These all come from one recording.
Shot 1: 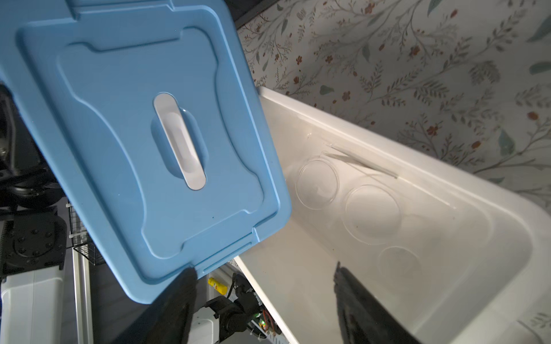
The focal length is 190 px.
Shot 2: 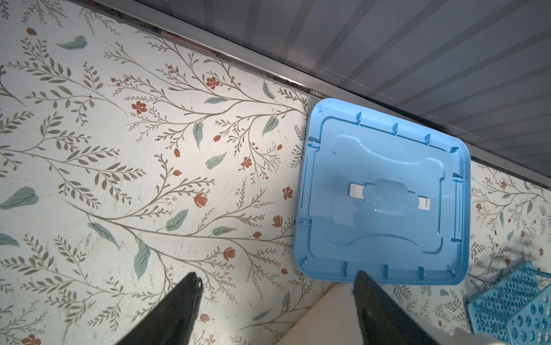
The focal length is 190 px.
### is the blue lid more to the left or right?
right

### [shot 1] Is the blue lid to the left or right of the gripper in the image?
left

